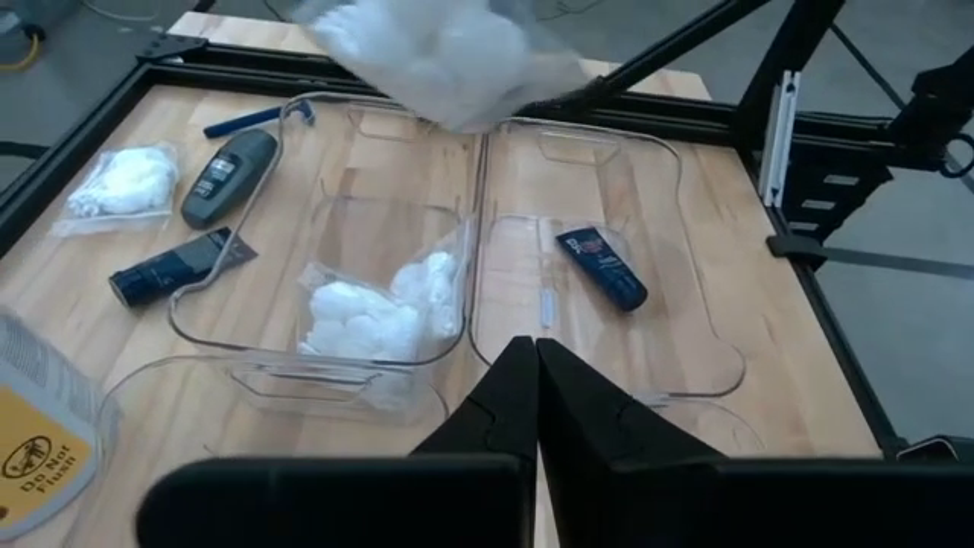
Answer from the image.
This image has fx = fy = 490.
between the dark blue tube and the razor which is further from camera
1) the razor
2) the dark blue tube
1) the razor
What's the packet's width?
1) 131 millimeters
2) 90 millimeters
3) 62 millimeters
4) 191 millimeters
2) 90 millimeters
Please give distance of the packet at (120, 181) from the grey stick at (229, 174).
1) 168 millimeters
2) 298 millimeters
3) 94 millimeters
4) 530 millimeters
3) 94 millimeters
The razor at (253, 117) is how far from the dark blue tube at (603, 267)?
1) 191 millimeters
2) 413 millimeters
2) 413 millimeters
